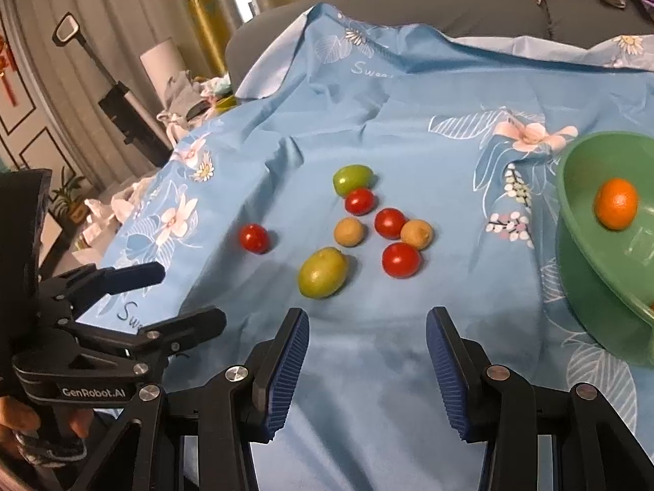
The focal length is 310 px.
Question: What is the depth value of the red tomato at (401, 261)?
Answer: about 234 millimetres

Question: Measure the width of the red tomato at (401, 261) from the image.
Answer: about 30 millimetres

Question: For my lab report, what is the width of the green fruit at (320, 276)?
Answer: about 45 millimetres

Question: For the log: distance between the orange fruit at (616, 199) and the green fruit at (320, 276)?
Answer: about 256 millimetres

